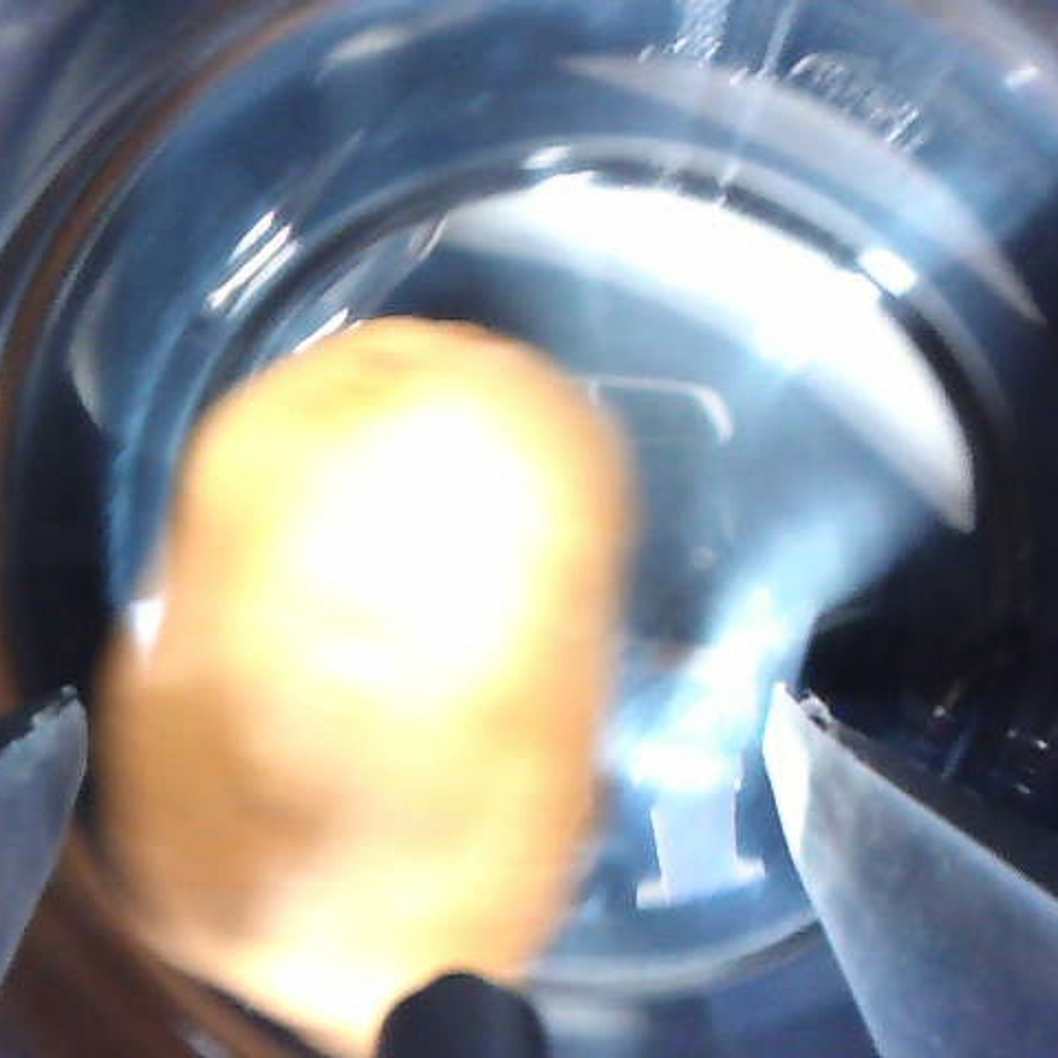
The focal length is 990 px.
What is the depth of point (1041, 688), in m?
0.157
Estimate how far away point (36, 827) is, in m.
0.091
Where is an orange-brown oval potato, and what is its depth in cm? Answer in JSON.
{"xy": [349, 728], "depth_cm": 10.6}
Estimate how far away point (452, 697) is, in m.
0.107
